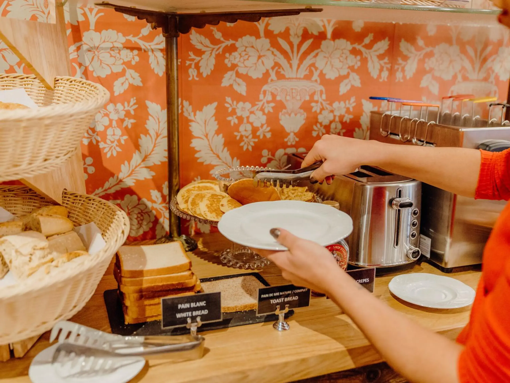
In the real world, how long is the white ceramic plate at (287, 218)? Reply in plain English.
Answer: I'd put the white ceramic plate at (287, 218) at 20 centimeters.
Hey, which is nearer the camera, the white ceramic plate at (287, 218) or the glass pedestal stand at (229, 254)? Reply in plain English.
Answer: Pretty sure it's the white ceramic plate.
